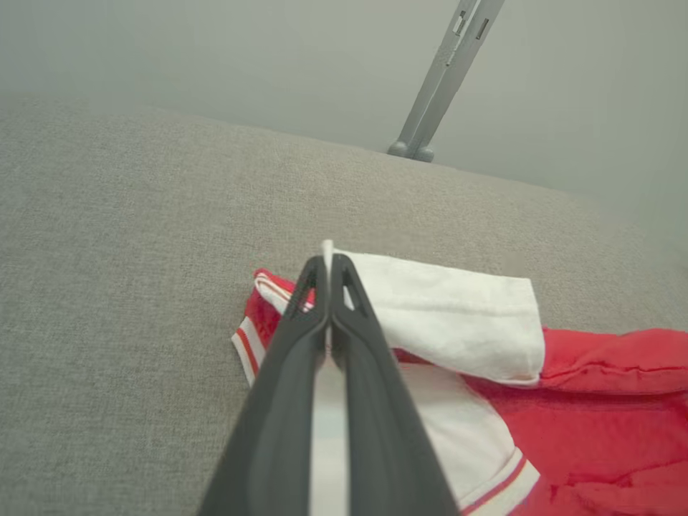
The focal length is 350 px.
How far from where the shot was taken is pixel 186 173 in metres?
0.287

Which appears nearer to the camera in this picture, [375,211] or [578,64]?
[375,211]

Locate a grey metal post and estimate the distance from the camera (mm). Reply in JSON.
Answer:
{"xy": [439, 79], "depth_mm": 672}

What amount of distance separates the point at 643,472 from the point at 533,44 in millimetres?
696

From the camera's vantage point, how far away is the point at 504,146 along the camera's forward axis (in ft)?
2.635

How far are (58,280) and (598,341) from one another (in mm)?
364

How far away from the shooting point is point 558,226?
0.425 meters

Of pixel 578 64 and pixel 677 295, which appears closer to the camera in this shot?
pixel 677 295

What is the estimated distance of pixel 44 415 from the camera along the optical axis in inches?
6.00

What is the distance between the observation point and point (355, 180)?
358 mm

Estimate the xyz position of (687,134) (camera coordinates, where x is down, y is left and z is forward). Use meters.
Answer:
(-0.289, -0.804, 0.822)

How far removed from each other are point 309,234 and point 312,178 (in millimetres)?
83

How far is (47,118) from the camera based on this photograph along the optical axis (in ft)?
0.959

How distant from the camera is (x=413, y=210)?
348mm

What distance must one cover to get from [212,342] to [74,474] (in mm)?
84

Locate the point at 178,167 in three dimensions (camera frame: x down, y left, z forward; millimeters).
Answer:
(-79, 142, 289)

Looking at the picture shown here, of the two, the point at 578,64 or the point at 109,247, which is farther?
the point at 578,64

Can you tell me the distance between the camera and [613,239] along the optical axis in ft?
1.477
